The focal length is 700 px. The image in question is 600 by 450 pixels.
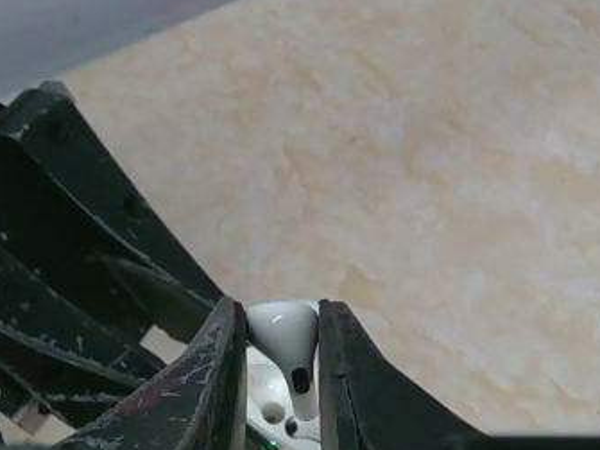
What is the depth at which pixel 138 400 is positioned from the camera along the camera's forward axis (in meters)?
0.092

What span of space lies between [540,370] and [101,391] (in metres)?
0.304

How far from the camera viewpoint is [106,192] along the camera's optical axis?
0.705 feet

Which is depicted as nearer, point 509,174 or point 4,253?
point 4,253

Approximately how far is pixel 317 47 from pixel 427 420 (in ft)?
1.870

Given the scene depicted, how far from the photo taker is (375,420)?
0.275ft

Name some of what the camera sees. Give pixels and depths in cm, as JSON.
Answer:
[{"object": "open case", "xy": [271, 415], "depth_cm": 19.8}]

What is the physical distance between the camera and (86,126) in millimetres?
214

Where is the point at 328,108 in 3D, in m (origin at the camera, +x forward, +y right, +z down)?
(0.580, 0.024, -0.096)

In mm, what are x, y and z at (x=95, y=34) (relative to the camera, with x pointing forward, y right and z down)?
(701, -204, -190)

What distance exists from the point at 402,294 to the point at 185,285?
0.917 feet

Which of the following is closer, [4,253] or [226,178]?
[4,253]

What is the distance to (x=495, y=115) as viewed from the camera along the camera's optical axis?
564mm

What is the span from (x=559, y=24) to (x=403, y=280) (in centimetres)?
30.7

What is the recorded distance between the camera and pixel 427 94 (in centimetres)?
58.3

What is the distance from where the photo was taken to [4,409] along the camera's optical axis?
23.9 cm

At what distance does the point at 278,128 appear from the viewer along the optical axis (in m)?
0.570
